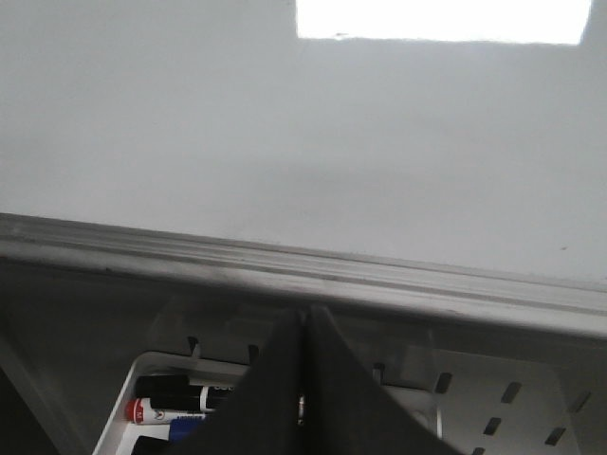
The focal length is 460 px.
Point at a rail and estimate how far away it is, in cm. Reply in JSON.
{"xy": [379, 270], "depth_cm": 19.9}
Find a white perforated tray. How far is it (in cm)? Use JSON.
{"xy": [132, 379], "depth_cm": 31.5}
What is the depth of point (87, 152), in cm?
21.9
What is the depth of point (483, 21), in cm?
20.1
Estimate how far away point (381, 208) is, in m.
0.202
